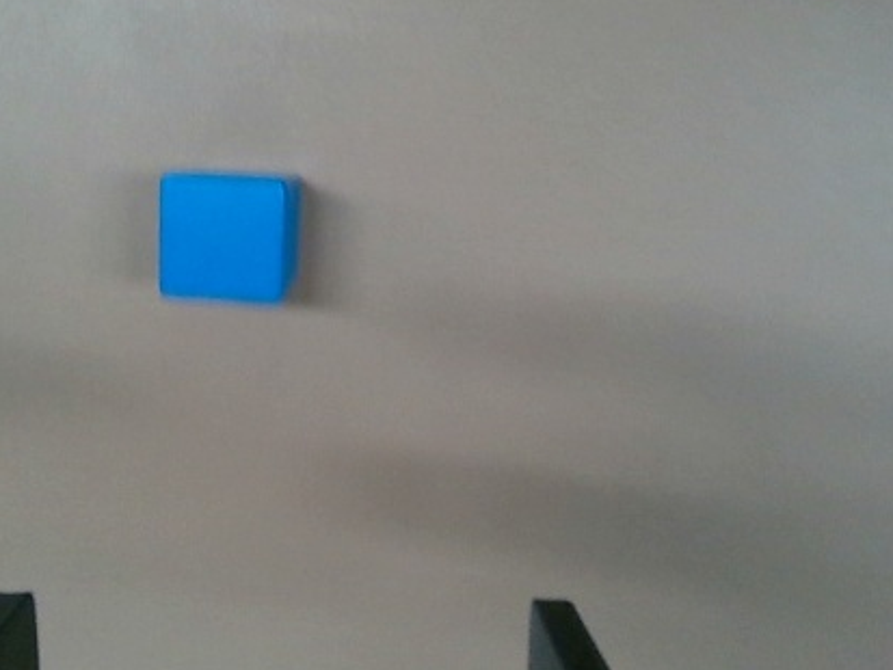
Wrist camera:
So how far away from us is the blue block located at (228, 225) in this picture? -> Around 324 mm.
How wide is the blue block located at (228, 225) where the fingers would close on it? -> 53 mm wide.
